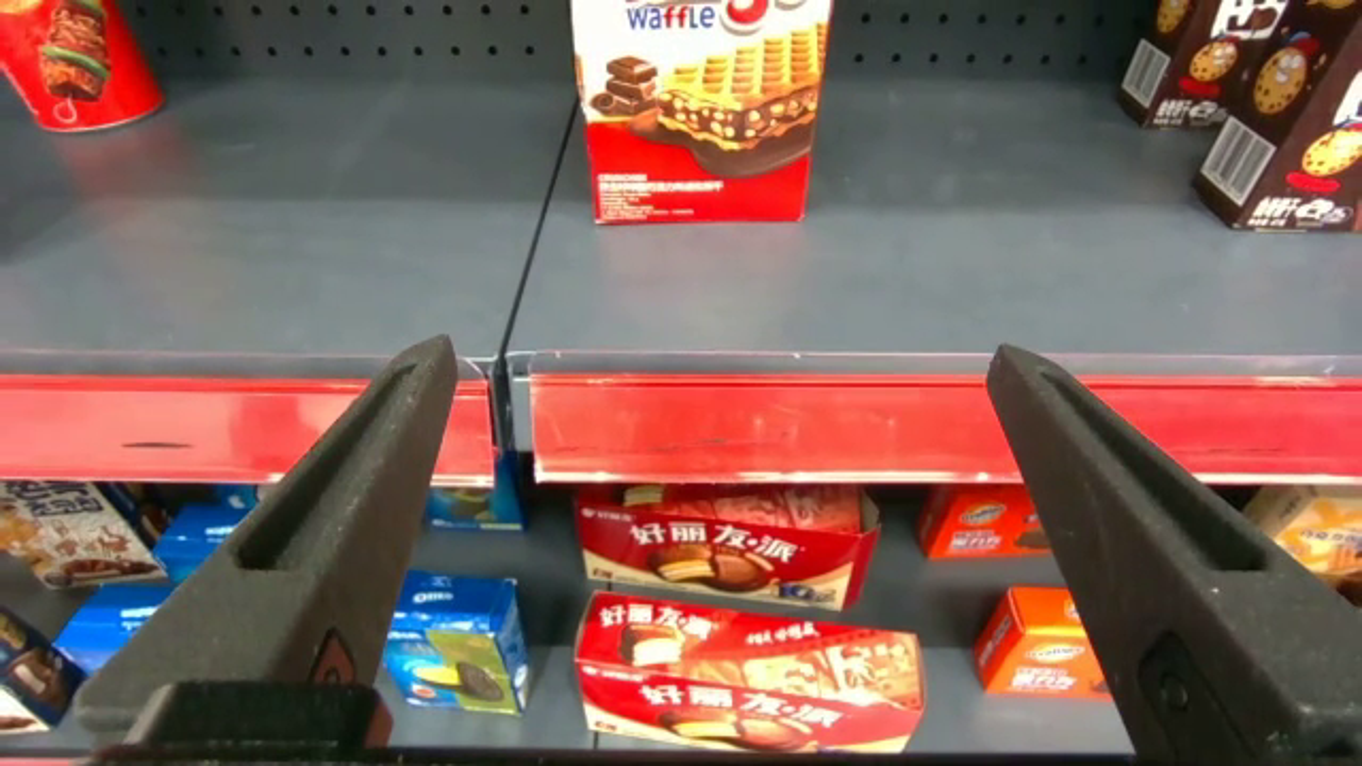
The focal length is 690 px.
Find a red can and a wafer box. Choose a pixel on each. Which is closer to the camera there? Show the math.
Red can: pixel (73, 62), depth ~ 38.8 cm
Wafer box: pixel (696, 67), depth ~ 29.0 cm
Comparison: 29.0 < 38.8
Answer: wafer box
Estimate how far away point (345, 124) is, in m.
0.419
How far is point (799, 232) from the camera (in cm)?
33.2
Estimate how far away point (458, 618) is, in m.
0.496
